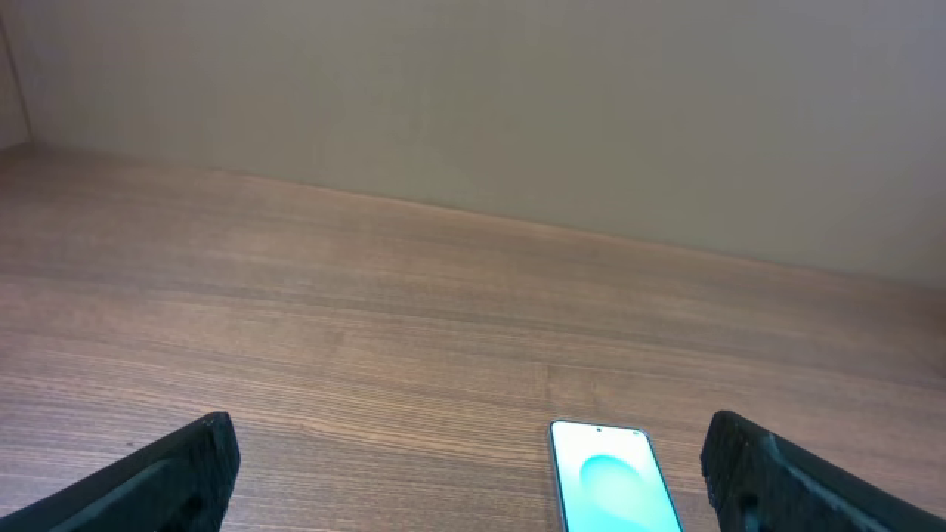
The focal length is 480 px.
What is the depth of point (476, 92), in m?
0.557
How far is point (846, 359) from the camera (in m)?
0.469
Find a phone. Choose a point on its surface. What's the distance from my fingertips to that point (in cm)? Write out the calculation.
Where the fingertips would meet: pixel (470, 436), depth ~ 9.5 cm
Phone: pixel (615, 500), depth ~ 27.8 cm
Forward = object depth - fingertip depth = 27.8 - 9.5 = 18.3 cm
Right of the fingertips ~ 8.3 cm
Down from the fingertips ~ 10.3 cm
Distance = sqrt(forward**2 + right**2 + down**2) = sqrt(18.3**2 + 8.3**2 + 10.3**2) = 22.6 cm
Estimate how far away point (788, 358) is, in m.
0.453
